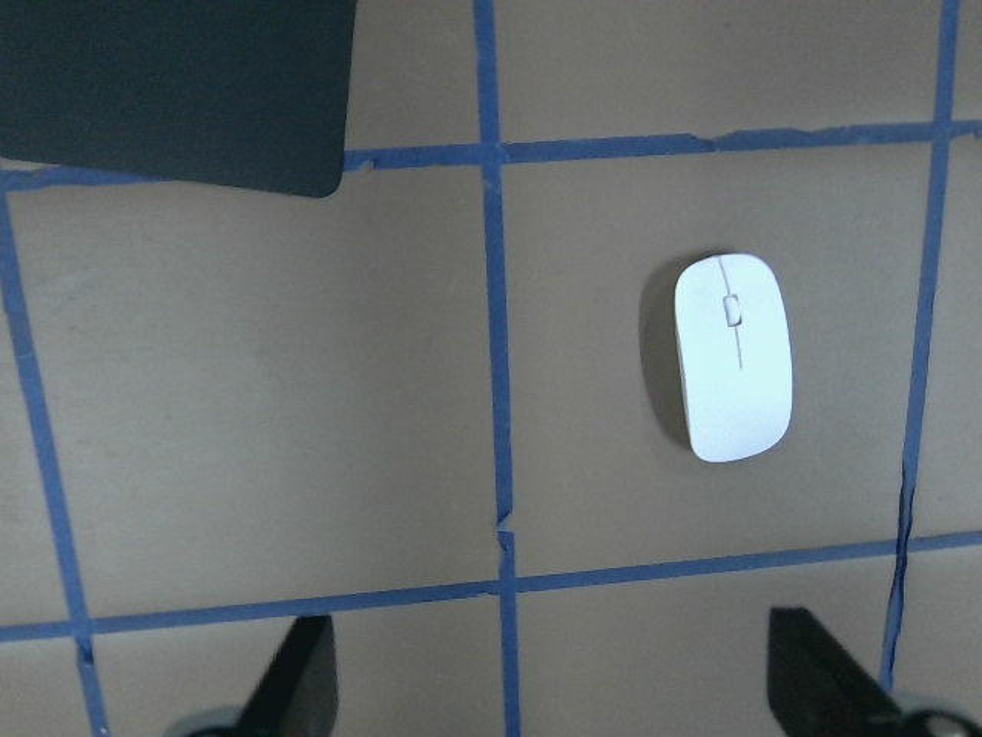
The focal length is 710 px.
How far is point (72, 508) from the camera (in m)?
0.380
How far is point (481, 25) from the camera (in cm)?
34.2
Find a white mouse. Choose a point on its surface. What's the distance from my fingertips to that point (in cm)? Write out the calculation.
Where the fingertips would meet: pixel (546, 625), depth ≈ 16.0 cm
White mouse: pixel (731, 321), depth ≈ 36.5 cm
Forward = object depth - fingertip depth = 36.5 - 16.0 = 20.5 cm
Right of the fingertips ≈ 10.9 cm
Down from the fingertips ≈ -8.2 cm
Straight-line distance = √(forward² + right² + down²) = √(20.5² + 10.9² + (-8.2)²) = 24.6 cm
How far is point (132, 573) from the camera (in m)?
0.392
